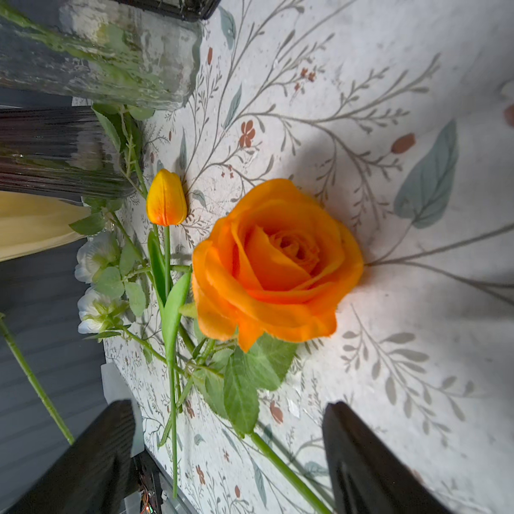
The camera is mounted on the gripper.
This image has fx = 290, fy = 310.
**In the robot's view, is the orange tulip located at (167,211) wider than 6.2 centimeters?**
No

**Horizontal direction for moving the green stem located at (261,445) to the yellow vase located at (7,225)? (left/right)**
Left

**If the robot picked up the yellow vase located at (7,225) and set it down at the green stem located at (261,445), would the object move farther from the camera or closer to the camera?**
Closer

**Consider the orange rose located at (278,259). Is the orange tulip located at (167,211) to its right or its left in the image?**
Left

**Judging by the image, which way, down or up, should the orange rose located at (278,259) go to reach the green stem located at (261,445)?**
Down

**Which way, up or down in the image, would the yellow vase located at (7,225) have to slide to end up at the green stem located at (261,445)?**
Down

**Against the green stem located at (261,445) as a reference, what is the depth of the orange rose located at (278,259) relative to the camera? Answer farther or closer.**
Closer

